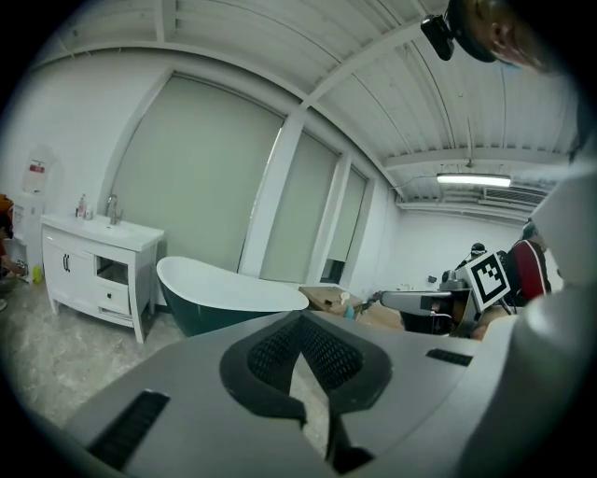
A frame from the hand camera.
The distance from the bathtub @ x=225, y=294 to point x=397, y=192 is 4.1m.
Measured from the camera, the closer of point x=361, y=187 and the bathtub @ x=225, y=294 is the bathtub @ x=225, y=294.
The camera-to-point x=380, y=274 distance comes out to 3.2m.
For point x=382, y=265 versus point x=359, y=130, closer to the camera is point x=359, y=130.
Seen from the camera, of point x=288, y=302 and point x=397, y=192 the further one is point x=397, y=192.
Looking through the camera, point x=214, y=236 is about 1.4m away.
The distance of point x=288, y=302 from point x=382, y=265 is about 2.9m.
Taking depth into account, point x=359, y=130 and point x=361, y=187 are 1.1m apart.
